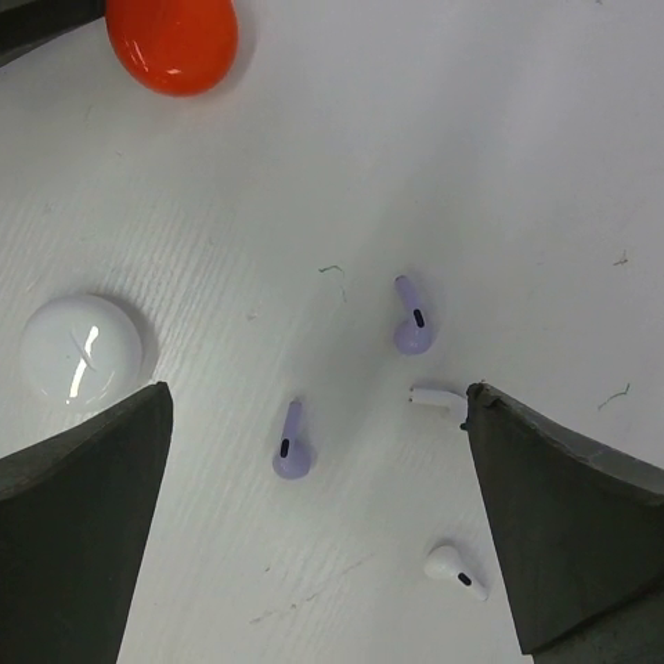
L/R offset to the white round disc = Left 4 in
end effector tip to the lilac earbud at (412, 338) distance = 3 in
